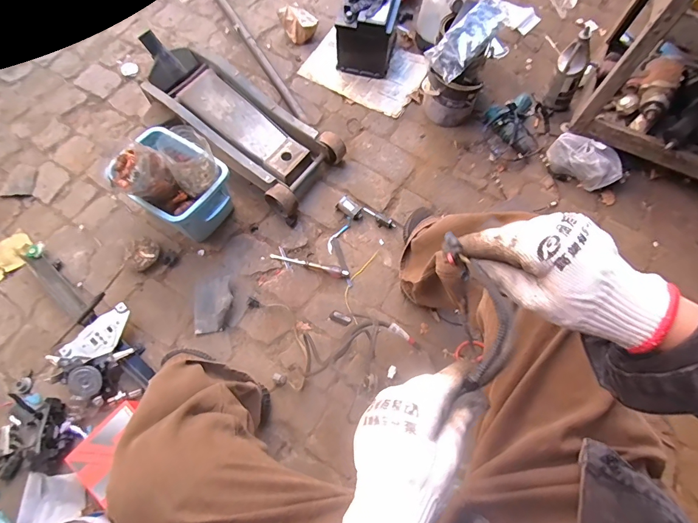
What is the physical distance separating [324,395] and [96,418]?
51.9 cm

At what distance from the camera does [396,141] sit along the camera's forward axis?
1.11m

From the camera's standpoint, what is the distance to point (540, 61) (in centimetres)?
119.6

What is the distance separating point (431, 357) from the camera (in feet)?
2.96

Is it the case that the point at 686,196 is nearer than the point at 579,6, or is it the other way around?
the point at 686,196

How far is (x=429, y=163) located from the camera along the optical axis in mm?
1091

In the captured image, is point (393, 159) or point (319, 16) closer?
point (393, 159)

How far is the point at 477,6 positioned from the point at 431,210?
21.39 inches

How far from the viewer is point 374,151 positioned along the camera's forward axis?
43.00 inches

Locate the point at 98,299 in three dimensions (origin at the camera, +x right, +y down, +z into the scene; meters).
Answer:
(-0.608, 0.092, 0.919)

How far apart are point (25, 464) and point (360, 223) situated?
36.44 inches

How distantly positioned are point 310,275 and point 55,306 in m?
0.63

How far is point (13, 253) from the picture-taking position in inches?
38.75

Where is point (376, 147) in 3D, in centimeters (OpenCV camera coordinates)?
(7.9, -33.1, 110.1)

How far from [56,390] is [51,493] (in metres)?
0.20

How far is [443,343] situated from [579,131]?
0.68 metres

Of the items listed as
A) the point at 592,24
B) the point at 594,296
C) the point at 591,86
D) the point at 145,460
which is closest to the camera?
the point at 594,296

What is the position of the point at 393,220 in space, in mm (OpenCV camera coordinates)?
(119, -111, 1020)

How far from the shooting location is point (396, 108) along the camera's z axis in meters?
1.16

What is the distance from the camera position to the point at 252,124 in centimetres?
103.2

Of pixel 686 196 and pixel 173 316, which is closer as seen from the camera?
pixel 173 316

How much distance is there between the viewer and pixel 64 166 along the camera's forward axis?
42.53 inches

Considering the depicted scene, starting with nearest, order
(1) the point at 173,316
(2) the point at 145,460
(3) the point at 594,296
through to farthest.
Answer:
(3) the point at 594,296 < (2) the point at 145,460 < (1) the point at 173,316
